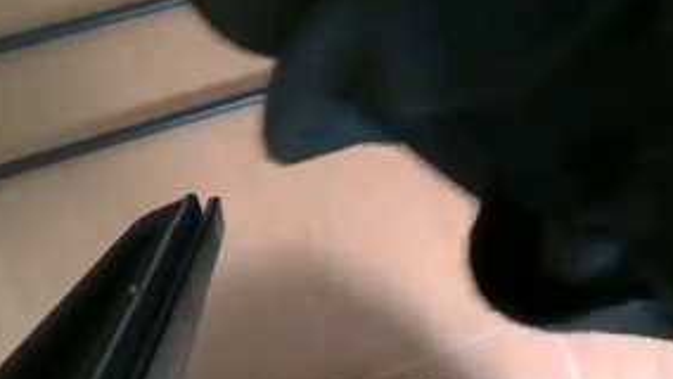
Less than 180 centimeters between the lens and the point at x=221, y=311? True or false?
true

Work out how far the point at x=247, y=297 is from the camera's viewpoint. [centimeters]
111.6

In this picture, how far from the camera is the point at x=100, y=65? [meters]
1.141

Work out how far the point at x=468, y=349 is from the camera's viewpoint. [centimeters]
113.5

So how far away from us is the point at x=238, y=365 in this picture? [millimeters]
1100

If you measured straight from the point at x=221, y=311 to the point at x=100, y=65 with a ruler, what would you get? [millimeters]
384

